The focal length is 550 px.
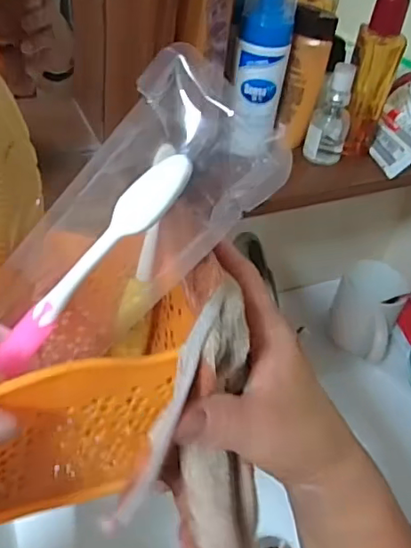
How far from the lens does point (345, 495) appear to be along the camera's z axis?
27.4cm

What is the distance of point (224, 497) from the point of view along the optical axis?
25.6 centimetres

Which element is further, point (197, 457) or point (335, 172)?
point (335, 172)

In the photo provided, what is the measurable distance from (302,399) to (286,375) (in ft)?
0.046

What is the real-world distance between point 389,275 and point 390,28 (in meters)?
0.301

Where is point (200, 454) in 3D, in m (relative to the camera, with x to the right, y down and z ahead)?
(-0.002, 0.079, 0.249)

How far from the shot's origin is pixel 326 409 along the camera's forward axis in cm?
27.6

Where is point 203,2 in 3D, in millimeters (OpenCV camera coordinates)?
(-1, -182, 357)

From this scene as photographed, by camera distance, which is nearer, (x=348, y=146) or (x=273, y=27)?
(x=273, y=27)

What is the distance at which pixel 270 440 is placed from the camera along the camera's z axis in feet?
0.819

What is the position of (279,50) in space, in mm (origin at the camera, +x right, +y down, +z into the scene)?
(61, -182, 439)

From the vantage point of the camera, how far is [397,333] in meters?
0.707

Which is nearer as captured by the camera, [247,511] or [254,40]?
[247,511]

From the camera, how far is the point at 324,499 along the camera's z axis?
10.80 inches

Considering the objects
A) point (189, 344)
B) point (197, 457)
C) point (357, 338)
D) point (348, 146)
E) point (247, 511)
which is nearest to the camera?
point (189, 344)

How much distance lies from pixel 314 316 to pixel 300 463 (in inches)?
19.78

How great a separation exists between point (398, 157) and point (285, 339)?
0.959 ft

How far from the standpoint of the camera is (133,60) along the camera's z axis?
0.359m

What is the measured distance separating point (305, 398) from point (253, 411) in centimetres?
3.4

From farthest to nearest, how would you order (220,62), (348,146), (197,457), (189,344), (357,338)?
(357,338) > (348,146) > (220,62) > (197,457) > (189,344)

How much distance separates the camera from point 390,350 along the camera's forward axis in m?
0.704

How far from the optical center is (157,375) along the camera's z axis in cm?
21.8

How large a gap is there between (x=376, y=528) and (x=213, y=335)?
152mm
